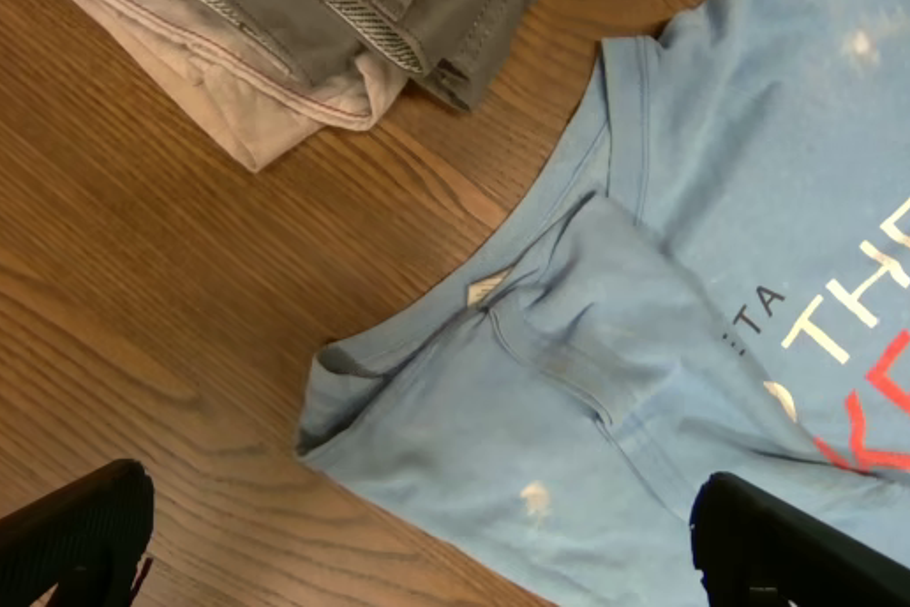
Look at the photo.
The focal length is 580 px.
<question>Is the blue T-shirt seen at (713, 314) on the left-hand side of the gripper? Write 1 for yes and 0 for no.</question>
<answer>0</answer>
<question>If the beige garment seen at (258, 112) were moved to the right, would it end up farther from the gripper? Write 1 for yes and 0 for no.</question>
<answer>0</answer>
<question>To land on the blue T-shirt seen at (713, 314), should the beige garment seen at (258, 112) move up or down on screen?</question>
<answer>Down.</answer>
